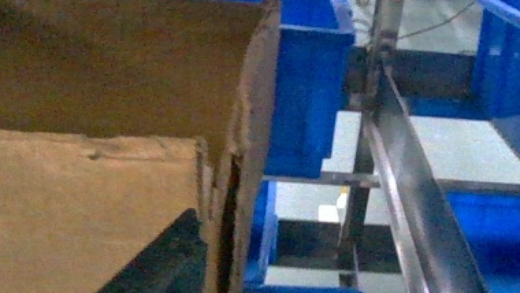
Q1. Camera's-eye view: which sideways move, left or right, would risk hitting the slanted steel rail near column 430, row 245?
A1. Right

Q2. To get the slanted steel rail near column 430, row 245 out of the picture by the shortest sideways route, do I slide it left or right?
A2. Right

